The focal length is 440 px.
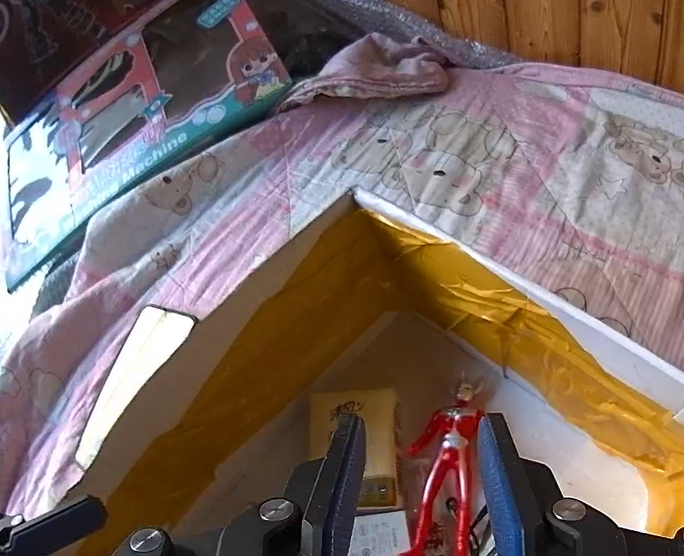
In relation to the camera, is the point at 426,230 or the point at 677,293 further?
the point at 677,293

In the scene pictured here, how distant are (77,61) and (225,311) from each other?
631 mm

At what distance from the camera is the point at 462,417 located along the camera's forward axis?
0.239 m

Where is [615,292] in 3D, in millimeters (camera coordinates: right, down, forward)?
(193, 8, 268)

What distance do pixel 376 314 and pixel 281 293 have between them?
0.087 metres

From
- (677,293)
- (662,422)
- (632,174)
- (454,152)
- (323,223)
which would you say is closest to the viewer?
(662,422)

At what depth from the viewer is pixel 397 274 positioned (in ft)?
0.892

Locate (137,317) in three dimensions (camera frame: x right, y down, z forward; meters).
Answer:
(-0.213, 0.036, 0.418)

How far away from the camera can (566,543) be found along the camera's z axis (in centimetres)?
6.1

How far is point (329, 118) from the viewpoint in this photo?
0.495 meters

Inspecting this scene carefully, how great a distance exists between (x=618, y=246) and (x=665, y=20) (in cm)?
26.6

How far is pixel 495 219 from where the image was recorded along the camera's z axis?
1.123 ft

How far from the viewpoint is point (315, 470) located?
0.305 feet

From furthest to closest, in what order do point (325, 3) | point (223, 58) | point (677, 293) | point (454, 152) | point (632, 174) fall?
1. point (325, 3)
2. point (223, 58)
3. point (454, 152)
4. point (632, 174)
5. point (677, 293)

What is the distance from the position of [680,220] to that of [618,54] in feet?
0.725

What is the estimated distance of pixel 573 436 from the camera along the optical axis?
0.223 m

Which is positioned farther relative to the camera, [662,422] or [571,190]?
[571,190]

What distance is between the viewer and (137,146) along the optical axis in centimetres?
49.7

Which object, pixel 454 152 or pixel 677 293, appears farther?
pixel 454 152

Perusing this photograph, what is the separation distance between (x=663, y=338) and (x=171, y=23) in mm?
690

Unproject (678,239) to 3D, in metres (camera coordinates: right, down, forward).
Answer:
(0.263, -0.037, 0.272)

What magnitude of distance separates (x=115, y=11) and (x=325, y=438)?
0.692 meters

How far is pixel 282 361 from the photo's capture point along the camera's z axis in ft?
0.855
